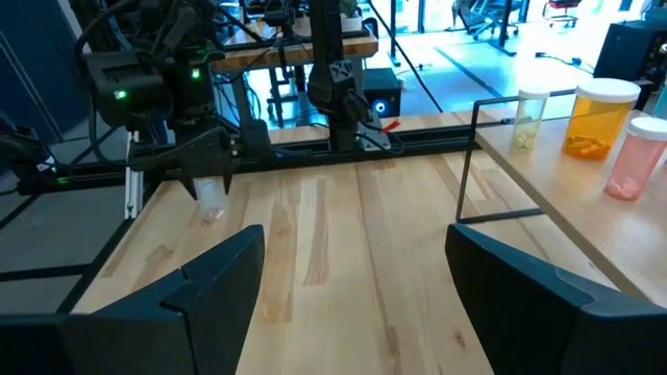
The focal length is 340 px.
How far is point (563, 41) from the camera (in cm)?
380.4
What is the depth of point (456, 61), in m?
3.814
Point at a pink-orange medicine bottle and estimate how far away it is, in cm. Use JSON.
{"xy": [644, 144], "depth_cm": 24.0}
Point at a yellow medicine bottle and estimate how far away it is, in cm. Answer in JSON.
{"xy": [608, 95], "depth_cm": 28.0}
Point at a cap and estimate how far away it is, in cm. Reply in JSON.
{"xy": [528, 92], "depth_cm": 31.2}
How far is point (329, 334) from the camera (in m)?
0.353
